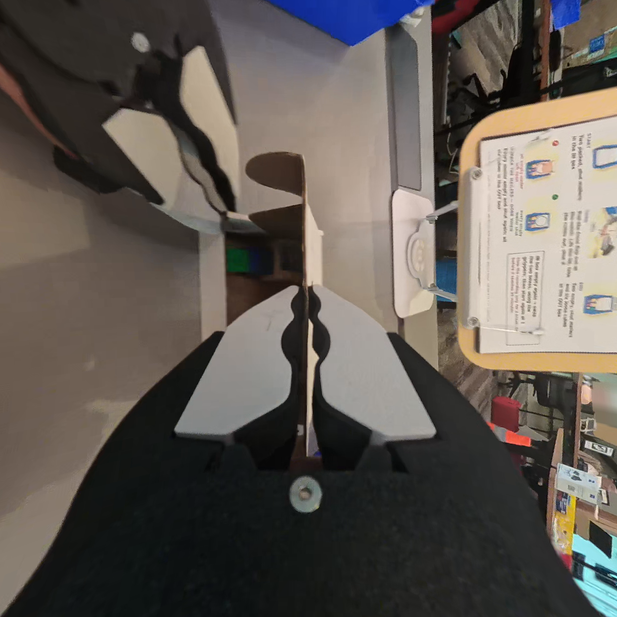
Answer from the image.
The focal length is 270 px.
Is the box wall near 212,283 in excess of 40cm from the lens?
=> nope
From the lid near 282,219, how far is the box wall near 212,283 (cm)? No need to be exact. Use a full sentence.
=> The distance separating the lid near 282,219 and the box wall near 212,283 is roughly 9cm.
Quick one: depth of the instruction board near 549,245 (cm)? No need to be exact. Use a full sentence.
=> The instruction board near 549,245 has a depth from the camera of 34cm.
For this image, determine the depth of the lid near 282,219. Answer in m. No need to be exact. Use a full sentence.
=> The distance between the lens and the lid near 282,219 is 0.20m.
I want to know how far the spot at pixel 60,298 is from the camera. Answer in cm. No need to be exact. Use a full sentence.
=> Along the camera's viewing axis, the spot at pixel 60,298 is 18cm out.
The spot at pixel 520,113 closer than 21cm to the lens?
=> nope
